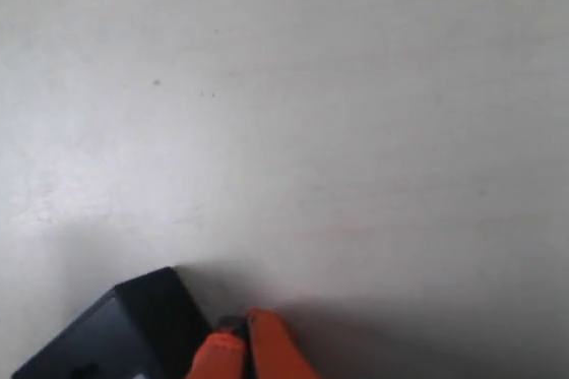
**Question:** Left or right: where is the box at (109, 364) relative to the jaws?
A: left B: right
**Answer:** A

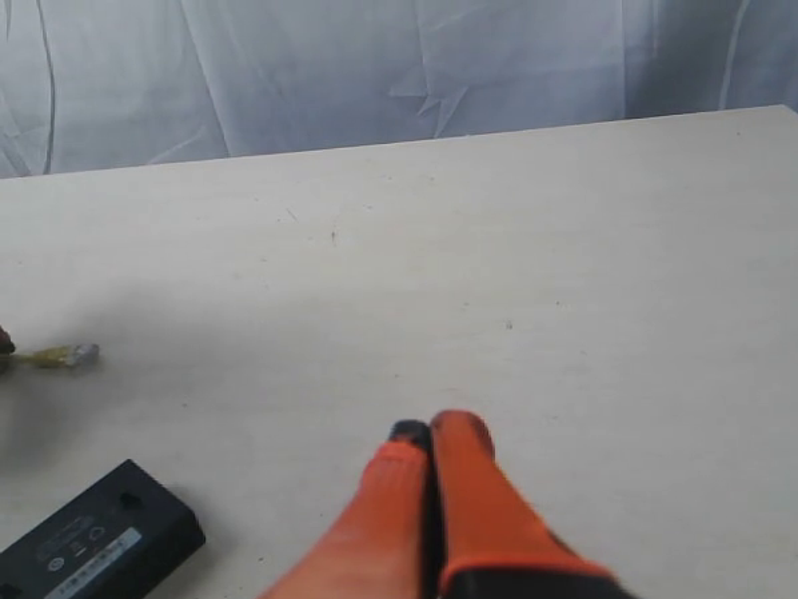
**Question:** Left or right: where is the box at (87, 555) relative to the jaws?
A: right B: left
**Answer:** B

